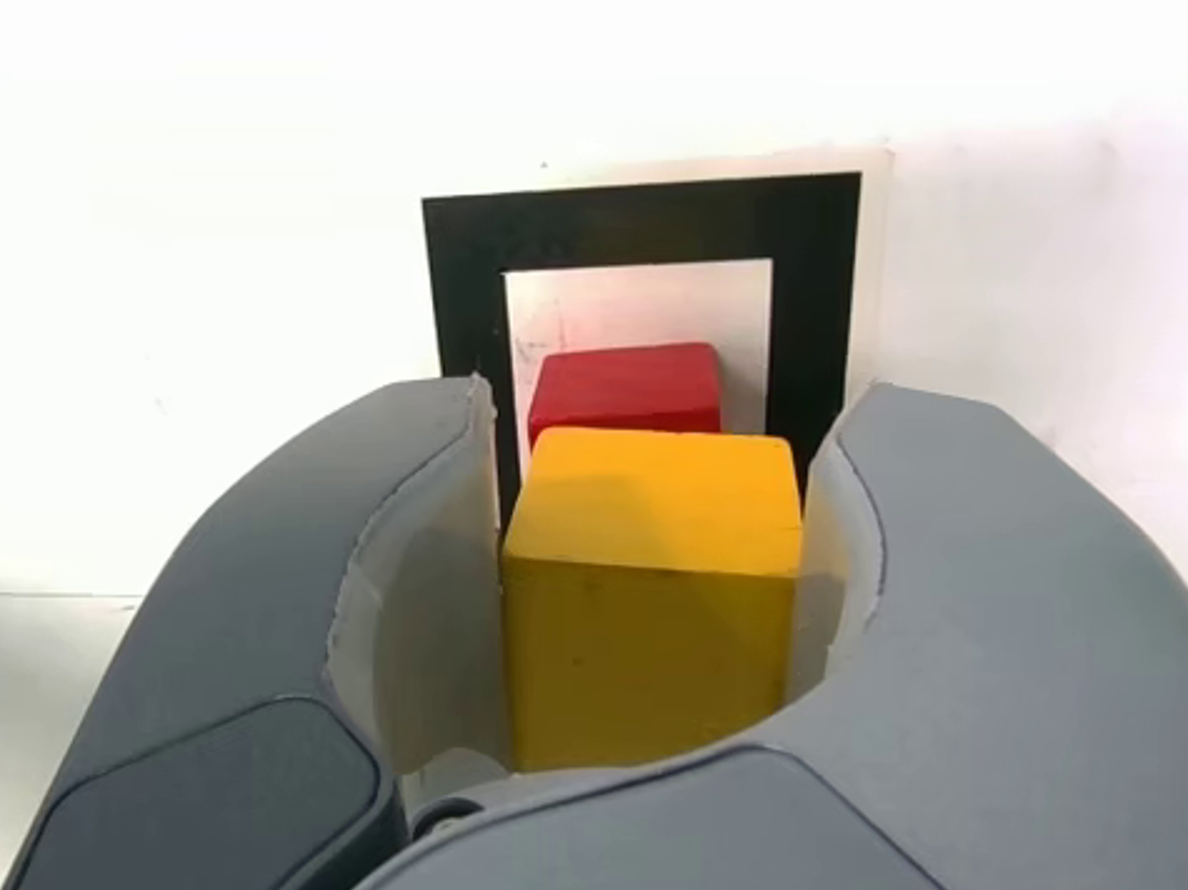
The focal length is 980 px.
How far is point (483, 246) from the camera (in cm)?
22.9
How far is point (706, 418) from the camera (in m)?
0.200
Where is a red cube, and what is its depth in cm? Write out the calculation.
Position in the image: (661, 388)
Opposite edges: (533, 398), (718, 386)
Size in pixels = sqrt((718 - 533)**2 + (398 - 386)**2) = 185 px
True size ~ 4.0 cm
Distance from the camera = focal length * true size / size in pixels = 980 * 4.0 / 185 = 21.2 cm
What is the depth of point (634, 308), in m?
0.232
